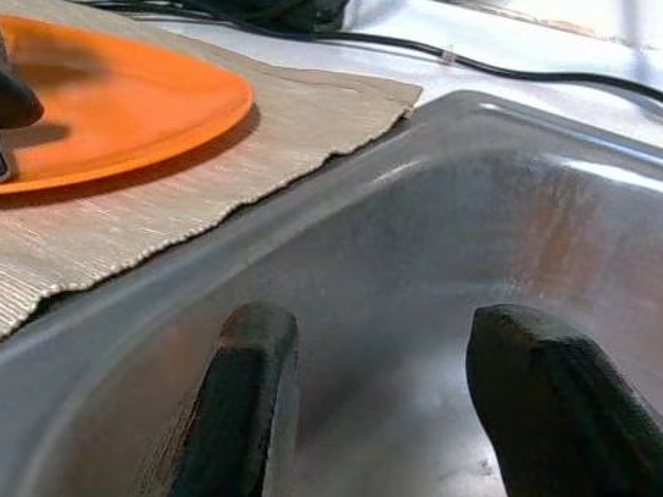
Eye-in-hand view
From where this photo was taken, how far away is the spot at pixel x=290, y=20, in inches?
18.4 in
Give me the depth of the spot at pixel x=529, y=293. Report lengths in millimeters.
351 mm
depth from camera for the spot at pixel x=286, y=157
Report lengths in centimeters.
26.9 cm
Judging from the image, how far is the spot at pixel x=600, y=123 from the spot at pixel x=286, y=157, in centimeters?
21.4 cm
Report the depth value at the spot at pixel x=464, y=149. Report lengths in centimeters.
31.8 cm
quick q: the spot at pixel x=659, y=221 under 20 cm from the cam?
no
